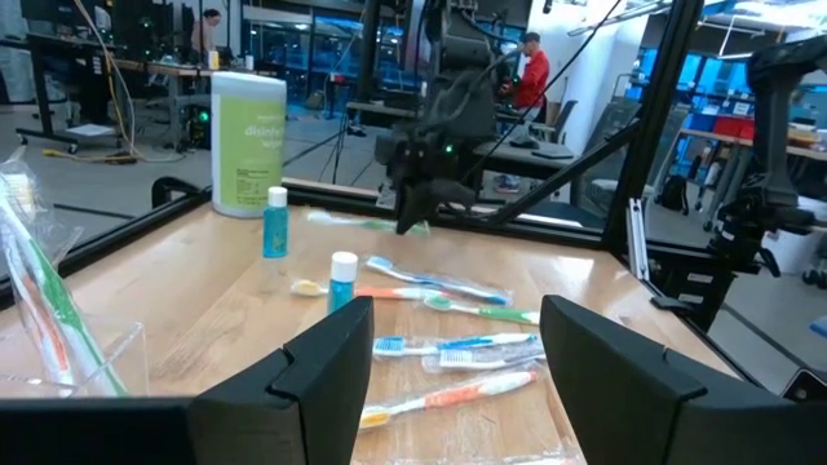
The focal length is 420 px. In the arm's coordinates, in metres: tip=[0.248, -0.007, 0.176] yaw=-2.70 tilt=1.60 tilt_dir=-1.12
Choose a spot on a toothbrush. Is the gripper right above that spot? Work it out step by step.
Toothbrush: pixel (500, 382)
Spot straight below the gripper: below the image
Gap right in the image ≈ 0.087 m
Gap up in the image ≈ 0.212 m
Image right, in the arm's axes = (cos(yaw), sin(yaw)) = (cos(-2.70), sin(-2.70)) = (-0.904, -0.427)
Image up, in the arm's axes = (-sin(yaw), cos(yaw)) = (0.427, -0.904)
Move = gap right × image right + gap up × image up = 0.087 × (-0.904, -0.427) + 0.212 × (0.427, -0.904) = (0.012, -0.229) m
Target = tip + move = (0.248, -0.007) + (0.012, -0.229) = (0.260, -0.236) m
Length of the move = √(0.012² + (-0.229)²) = 0.229 m
Lined up (within 0.02 m)? 0.229 ≥ 0.02, so no
